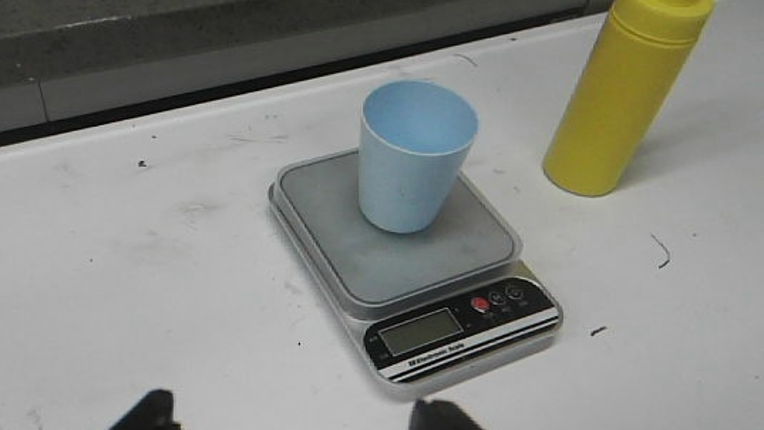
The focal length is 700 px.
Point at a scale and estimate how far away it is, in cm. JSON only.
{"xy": [440, 303], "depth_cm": 47.3}
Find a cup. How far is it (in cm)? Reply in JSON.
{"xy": [420, 128], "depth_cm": 47.6}
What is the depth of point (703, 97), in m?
0.701
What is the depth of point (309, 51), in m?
0.651
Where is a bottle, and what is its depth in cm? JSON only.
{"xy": [658, 16], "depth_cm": 46.9}
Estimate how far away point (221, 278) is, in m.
0.500
